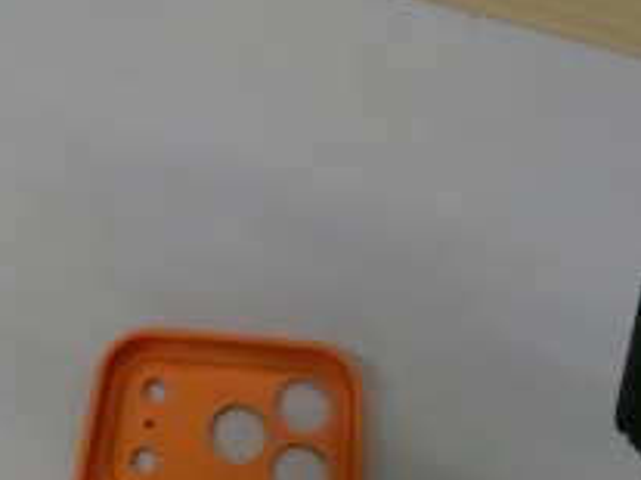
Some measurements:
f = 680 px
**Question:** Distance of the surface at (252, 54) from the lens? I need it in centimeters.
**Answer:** The depth is 26.6 cm.

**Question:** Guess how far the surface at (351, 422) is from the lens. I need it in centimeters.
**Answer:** Close to 19.3 cm.

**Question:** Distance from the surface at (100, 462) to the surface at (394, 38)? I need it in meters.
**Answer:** approx 0.193 m

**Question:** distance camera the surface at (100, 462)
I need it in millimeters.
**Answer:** Looks like 183 mm.

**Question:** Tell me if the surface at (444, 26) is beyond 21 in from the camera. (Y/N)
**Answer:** N

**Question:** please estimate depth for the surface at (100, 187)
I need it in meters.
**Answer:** Estimated at 0.229 m.

